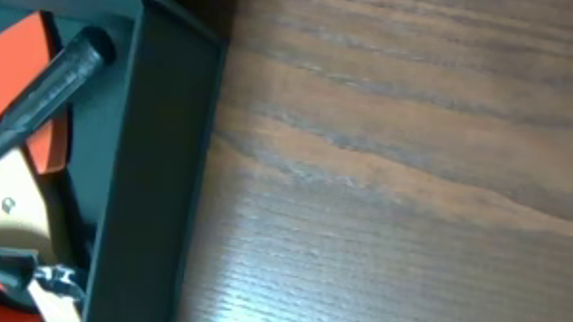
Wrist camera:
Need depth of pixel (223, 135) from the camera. 288 millimetres
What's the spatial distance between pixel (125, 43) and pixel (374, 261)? 151 millimetres
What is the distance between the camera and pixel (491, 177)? 264 millimetres
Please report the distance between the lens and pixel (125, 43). 294 millimetres
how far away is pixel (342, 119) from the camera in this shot 277 millimetres
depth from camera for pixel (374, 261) 273 millimetres
